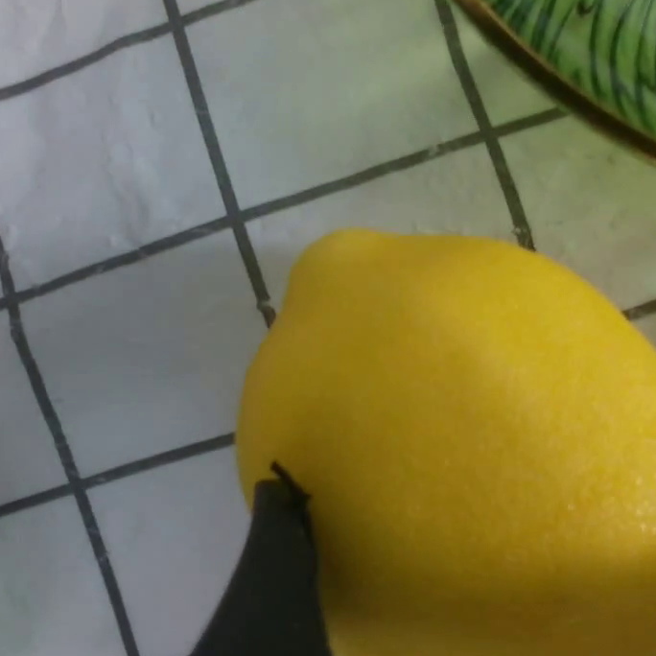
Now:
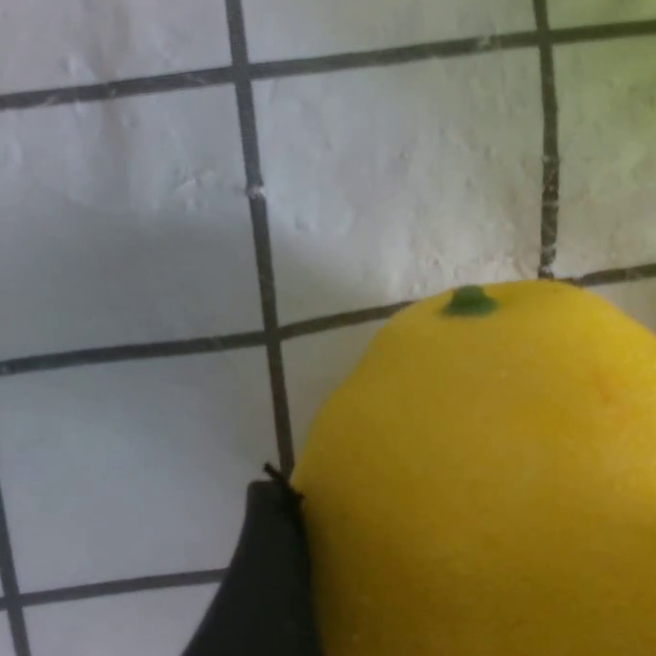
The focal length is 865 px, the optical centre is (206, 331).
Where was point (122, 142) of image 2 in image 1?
[158, 290]
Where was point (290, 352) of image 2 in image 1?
hidden
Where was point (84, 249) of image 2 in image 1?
[144, 377]
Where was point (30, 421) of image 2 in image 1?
[127, 520]
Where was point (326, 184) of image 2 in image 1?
hidden
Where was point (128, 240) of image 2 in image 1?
[176, 363]
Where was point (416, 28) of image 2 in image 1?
[374, 152]
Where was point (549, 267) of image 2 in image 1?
hidden
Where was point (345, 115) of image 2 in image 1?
[330, 232]
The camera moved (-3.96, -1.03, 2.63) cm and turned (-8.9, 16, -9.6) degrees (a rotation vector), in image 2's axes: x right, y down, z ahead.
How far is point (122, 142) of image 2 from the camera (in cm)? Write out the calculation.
Match in image 1: (158, 290)
Lens distortion: small
Without the rotation = (158, 290) rotated by (8.9, -16, 9.6) degrees = (-78, 117)
Disparity in x = -78 − 122 = -200 px
Pixels from centre = -78 − 206 = -284 px
Depth = (focal length × move right − pixels from centre × move ahead) ÷ disparity = (865 × (-3.96) − (-284) × 2.63) ÷ (-200) = (-3425.4 − (-746.92)) ÷ (-200) = -2678.48 ÷ (-200) = 13.4 cm
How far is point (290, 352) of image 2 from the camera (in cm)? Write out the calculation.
Match in image 1: hidden, so can't triangulate
Depth ≈ 14.5 cm
